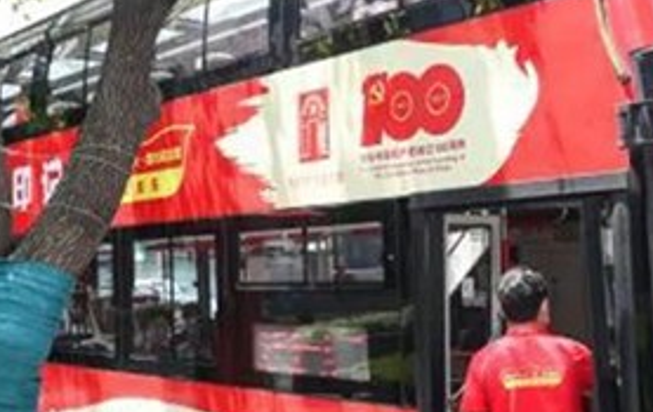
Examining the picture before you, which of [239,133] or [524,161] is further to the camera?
[239,133]

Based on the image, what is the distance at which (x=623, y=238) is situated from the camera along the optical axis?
4.44 m

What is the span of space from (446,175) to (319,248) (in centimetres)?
104

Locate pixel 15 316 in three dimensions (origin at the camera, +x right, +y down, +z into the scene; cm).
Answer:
(-125, 44, 447)

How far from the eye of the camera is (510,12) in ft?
16.8

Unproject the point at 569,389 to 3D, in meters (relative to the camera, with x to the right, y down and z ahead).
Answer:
(0.98, 0.74, 4.55)

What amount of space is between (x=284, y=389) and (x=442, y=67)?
2064 mm

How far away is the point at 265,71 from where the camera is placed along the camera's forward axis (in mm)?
6549

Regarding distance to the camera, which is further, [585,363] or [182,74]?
[182,74]

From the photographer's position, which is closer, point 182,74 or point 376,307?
point 376,307

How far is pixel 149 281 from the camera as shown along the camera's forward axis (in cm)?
758

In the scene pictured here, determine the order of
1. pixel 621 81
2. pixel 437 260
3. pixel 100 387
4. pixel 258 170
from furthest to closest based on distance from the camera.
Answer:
pixel 100 387, pixel 258 170, pixel 437 260, pixel 621 81

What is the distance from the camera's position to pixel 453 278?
5.78m

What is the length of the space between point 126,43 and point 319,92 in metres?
1.64

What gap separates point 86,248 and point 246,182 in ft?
6.84

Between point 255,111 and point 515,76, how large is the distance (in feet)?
6.40

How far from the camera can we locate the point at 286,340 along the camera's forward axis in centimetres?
632

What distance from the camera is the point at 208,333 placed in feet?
22.7

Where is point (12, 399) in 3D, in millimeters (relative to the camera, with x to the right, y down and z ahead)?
(-1256, 774, 4461)

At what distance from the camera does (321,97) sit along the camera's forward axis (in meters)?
6.13

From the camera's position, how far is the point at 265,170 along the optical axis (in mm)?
6471

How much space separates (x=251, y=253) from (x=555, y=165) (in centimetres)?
233

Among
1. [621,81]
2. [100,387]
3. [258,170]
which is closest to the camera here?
[621,81]
